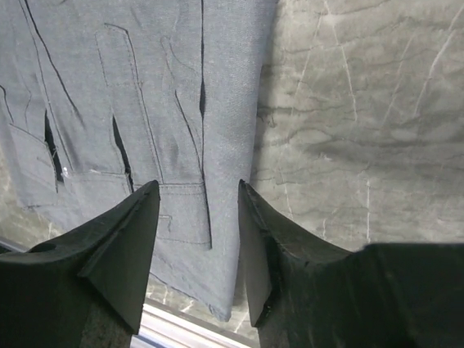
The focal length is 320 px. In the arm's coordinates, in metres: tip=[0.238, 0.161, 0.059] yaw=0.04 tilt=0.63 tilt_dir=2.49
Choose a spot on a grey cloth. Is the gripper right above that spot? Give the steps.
Grey cloth: at (130, 55)
Spot straight below the gripper: (241, 147)
Gap right in the image ≈ -0.074 m
Gap up in the image ≈ 0.046 m
Image right, in the arm's axes = (cos(yaw), sin(yaw)) = (cos(0.04), sin(0.04)) = (0.999, 0.040)
Image up, in the arm's axes = (-sin(yaw), cos(yaw)) = (-0.040, 0.999)
Move = gap right × image right + gap up × image up = -0.074 × (0.999, 0.040) + 0.046 × (-0.040, 0.999) = (-0.076, 0.043) m
New position = tip + move = (0.238, 0.161) + (-0.076, 0.043) = (0.162, 0.204) m
Length of the move = √((-0.076)² + 0.043²) = 0.087 m
Lined up (within 0.02 m)? 0.087 ≥ 0.02, so no
